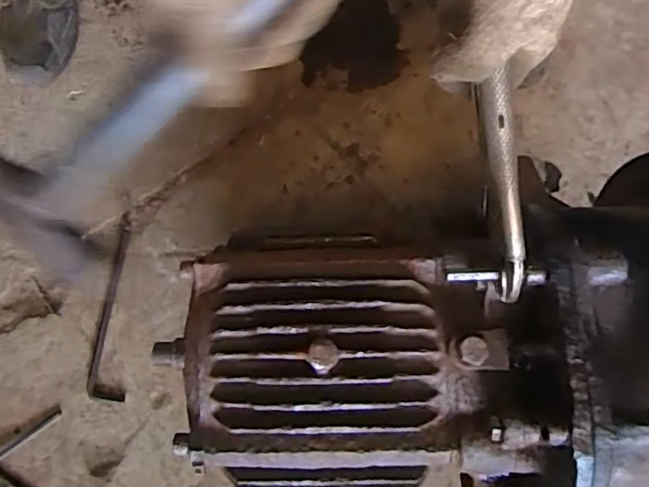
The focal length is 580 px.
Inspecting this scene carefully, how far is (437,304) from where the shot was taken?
0.45 m

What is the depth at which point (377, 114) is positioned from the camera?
71.0cm

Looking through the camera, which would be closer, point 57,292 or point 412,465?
point 412,465

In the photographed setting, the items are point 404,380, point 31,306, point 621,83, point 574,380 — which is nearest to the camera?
point 574,380

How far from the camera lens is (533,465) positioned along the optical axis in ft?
1.40

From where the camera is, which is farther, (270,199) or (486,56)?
(270,199)

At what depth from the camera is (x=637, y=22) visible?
2.447 ft

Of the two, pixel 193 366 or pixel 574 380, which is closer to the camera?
pixel 574 380

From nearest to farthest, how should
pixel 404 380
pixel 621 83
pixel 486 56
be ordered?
pixel 486 56 → pixel 404 380 → pixel 621 83

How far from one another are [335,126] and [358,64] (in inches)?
3.76

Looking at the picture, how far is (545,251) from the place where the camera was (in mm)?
399

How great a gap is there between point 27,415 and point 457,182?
539 millimetres

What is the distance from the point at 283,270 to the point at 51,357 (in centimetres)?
33.2

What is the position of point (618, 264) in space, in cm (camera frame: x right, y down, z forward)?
(19.0, 1.2, 39.5)

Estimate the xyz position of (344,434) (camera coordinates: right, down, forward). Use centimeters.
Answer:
(1.3, 13.5, 43.5)

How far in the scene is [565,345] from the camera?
385 millimetres

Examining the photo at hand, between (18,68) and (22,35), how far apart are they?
0.133ft

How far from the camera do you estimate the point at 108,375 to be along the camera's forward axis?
627 millimetres

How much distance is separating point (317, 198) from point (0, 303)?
0.38 metres

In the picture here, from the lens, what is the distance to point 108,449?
621 millimetres

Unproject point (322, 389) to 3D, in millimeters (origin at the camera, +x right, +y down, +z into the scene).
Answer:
(-2, 100, 419)

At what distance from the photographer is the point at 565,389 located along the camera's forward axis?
38.4 cm

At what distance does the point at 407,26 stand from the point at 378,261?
412 mm
